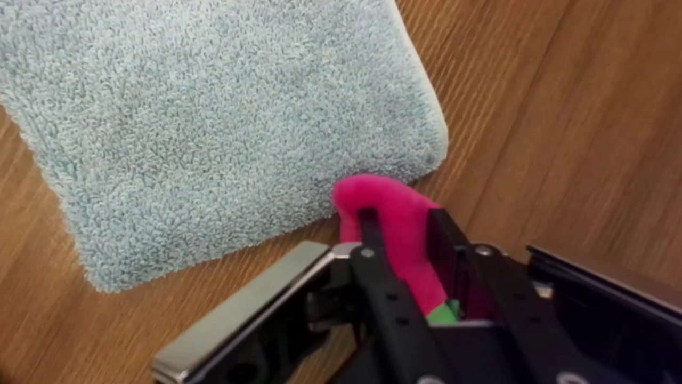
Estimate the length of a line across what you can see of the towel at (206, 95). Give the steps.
Actual size ≈ 16.6 cm
Edge pixels: (33, 154), (404, 28)
Size in pixels = √((404 − 33)² + (154 − 28)²) = 392 px
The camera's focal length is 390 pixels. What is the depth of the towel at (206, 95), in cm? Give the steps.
Distance = focal length × actual size ÷ size in pixels = 390 × 16.6 ÷ 392 = 16.5 cm
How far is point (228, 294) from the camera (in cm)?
19.2
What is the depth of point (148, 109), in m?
0.162
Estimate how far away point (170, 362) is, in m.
0.081
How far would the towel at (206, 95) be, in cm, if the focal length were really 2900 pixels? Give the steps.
Distance = focal length × actual size ÷ size in pixels = 2900 × 16.6 ÷ 392 = 122.8 cm
